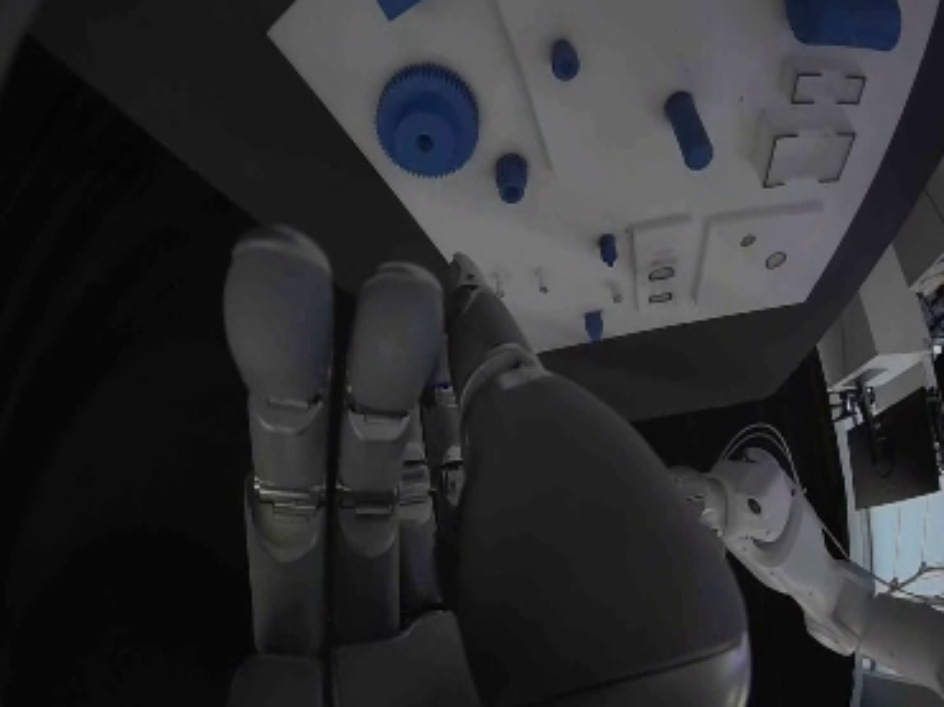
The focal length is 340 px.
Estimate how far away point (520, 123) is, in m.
0.18
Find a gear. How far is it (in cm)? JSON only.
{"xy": [431, 118], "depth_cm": 15.9}
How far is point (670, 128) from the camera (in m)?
0.17
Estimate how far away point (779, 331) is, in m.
0.39
